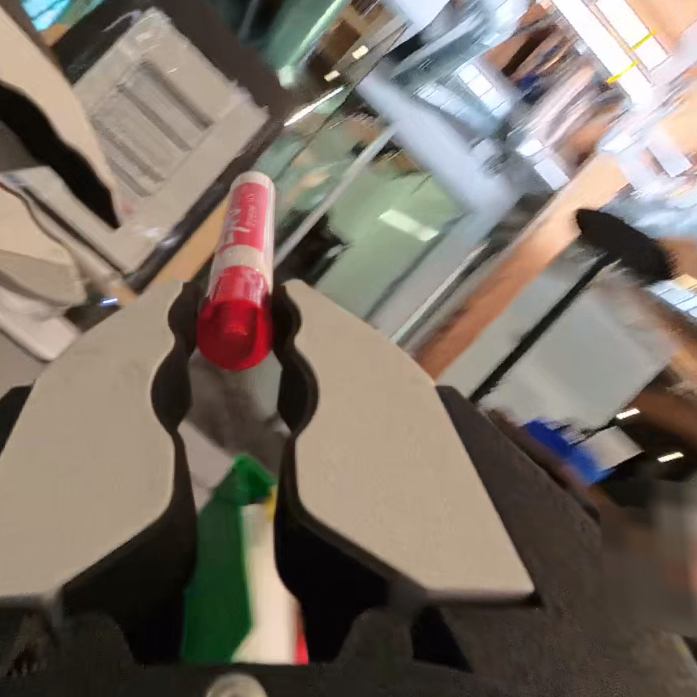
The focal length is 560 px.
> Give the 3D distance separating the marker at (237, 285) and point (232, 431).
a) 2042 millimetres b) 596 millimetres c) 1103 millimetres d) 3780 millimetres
d) 3780 millimetres
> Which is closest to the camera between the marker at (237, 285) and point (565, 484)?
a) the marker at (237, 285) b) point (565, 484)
a) the marker at (237, 285)
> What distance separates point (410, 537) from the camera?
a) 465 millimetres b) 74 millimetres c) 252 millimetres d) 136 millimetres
b) 74 millimetres
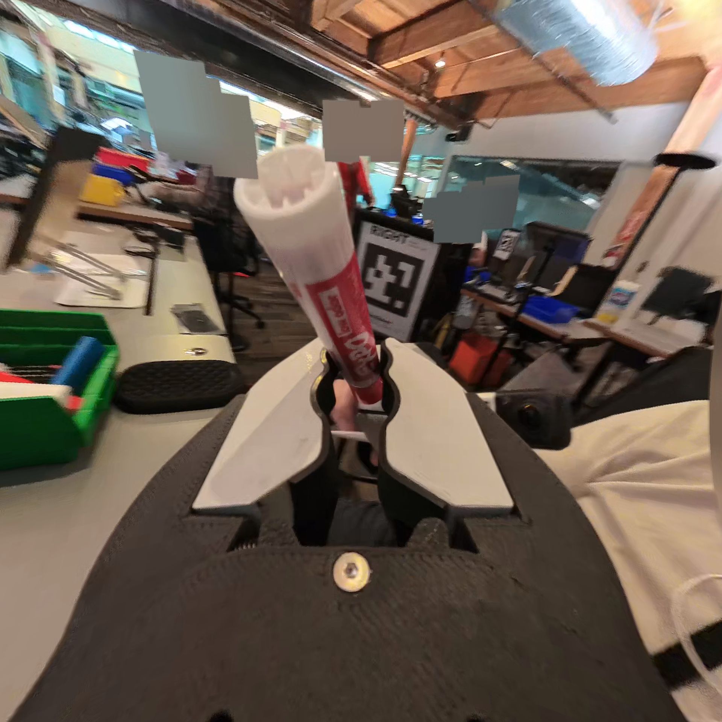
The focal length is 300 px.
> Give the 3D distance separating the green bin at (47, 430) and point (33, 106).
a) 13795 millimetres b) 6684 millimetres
b) 6684 millimetres
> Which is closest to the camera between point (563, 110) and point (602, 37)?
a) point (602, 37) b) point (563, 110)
a) point (602, 37)
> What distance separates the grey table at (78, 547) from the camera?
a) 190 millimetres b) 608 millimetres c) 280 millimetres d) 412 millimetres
c) 280 millimetres
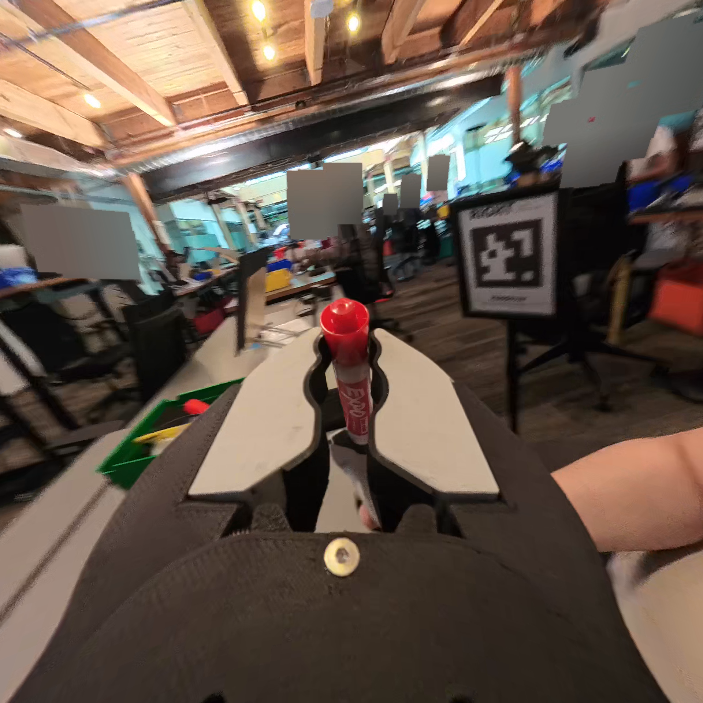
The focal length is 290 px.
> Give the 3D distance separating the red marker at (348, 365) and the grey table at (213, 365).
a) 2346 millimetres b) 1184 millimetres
b) 1184 millimetres
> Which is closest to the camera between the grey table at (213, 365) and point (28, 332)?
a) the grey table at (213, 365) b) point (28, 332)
a) the grey table at (213, 365)
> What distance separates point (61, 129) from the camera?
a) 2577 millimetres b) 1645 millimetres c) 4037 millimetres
c) 4037 millimetres
